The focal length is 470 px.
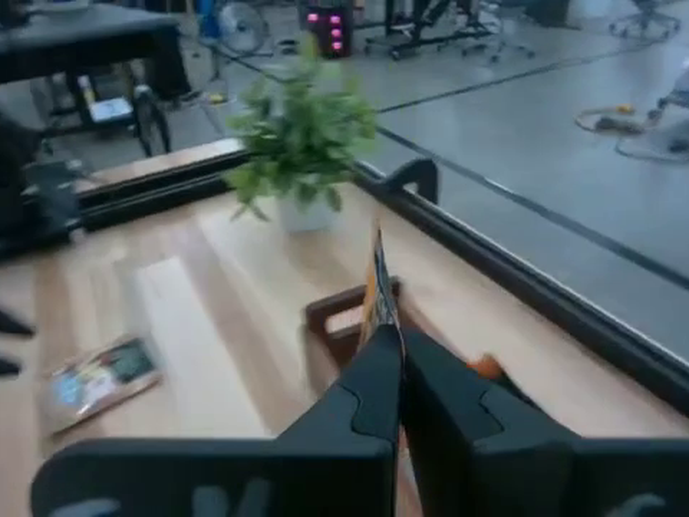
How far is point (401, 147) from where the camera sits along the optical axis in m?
2.789

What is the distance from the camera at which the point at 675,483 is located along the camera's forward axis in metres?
0.036

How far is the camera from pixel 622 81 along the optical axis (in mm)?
3450

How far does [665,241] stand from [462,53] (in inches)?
123.79

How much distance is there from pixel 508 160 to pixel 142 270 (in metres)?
2.450

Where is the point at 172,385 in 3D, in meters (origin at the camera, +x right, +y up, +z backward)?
(-0.123, -0.091, -0.335)

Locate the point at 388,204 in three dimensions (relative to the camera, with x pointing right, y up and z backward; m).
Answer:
(0.050, 0.061, -0.525)

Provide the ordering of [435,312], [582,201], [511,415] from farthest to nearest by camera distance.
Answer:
[582,201] → [435,312] → [511,415]

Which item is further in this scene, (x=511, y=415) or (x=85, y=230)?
(x=85, y=230)

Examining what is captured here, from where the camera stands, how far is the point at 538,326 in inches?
14.18

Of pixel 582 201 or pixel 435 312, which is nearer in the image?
pixel 435 312

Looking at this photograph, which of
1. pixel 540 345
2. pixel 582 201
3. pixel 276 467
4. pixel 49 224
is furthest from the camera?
pixel 582 201

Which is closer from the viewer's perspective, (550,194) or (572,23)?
(550,194)

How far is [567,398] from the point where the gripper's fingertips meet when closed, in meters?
0.248

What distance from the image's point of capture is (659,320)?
1.510m

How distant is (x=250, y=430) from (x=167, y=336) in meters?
0.123

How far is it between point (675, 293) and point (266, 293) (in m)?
1.729

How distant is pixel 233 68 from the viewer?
13.538 ft

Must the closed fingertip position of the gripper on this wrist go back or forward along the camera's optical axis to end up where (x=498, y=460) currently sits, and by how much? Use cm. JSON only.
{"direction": "back", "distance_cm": 5.8}

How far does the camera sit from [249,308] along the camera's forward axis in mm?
400

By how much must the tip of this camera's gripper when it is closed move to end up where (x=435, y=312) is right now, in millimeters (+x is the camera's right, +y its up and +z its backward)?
(63, -25, -274)

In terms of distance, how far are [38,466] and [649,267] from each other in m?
1.987

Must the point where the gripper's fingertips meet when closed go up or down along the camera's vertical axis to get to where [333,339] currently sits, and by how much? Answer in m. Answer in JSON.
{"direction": "down", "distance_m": 0.036}

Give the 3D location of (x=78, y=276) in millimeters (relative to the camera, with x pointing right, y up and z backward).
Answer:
(-258, -17, -454)

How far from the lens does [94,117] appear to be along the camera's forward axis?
3.013 meters

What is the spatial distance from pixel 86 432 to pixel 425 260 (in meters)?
0.303

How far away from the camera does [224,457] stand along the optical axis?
3.5 centimetres
